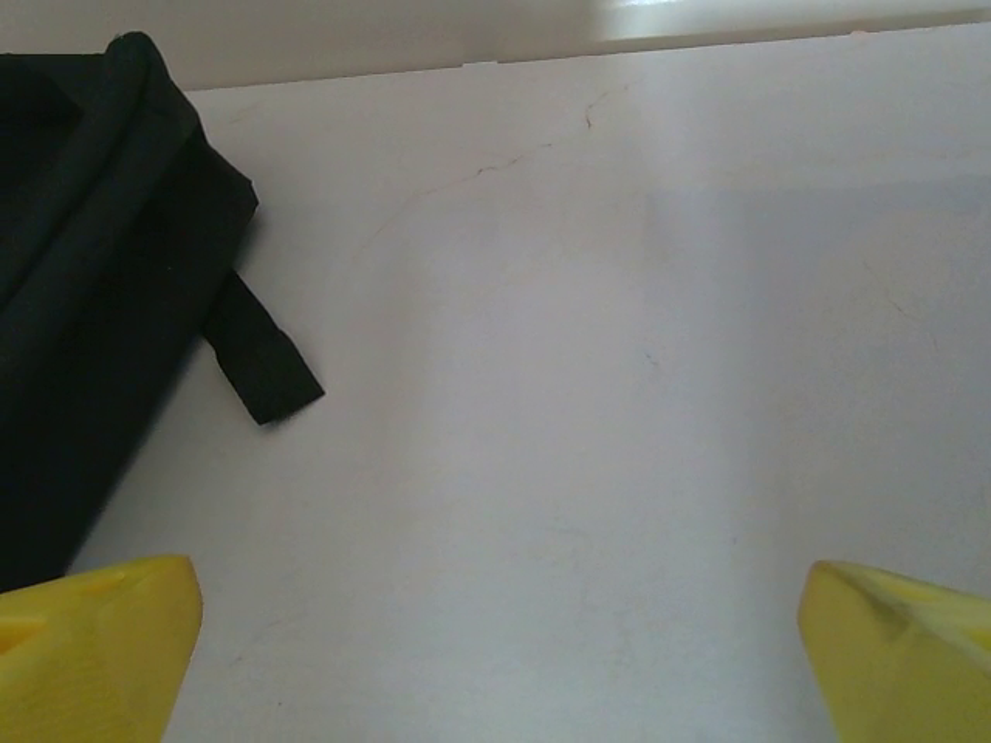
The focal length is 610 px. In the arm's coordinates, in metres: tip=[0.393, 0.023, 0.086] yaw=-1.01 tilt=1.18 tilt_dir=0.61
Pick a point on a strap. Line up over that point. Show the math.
Strap: at (259, 359)
Where the gripper would land: (533, 699)
Error right in the image ≈ -0.098 m
Error up in the image ≈ 0.116 m
Image right, in the arm's axes = (cos(yaw), sin(yaw)) = (cos(-1.01), sin(-1.01)) = (0.532, -0.847)
Image up, in the arm's axes = (-sin(yaw), cos(yaw)) = (0.847, 0.532)
Move = error right × image right + error up × image up = -0.098 × (0.532, -0.847) + 0.116 × (0.847, 0.532) = (0.046, 0.145) m
Goal = tip + move = (0.393, 0.023) + (0.046, 0.145) = (0.439, 0.168) m
Length of the move = √(0.046² + 0.145²) = 0.152 m
Already lined up (within 0.02 m)? 0.152 ≥ 0.02, so no
